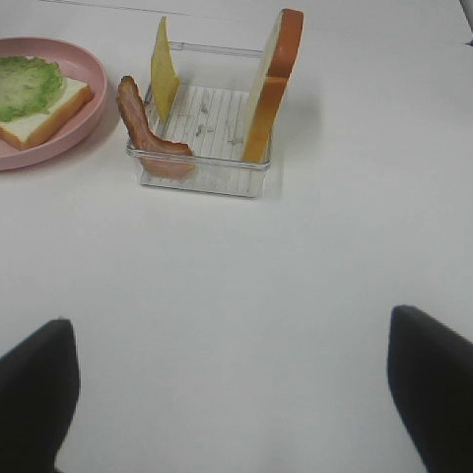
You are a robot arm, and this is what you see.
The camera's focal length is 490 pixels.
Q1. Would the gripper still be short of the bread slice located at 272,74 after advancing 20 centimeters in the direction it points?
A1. yes

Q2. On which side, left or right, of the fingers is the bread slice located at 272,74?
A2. right

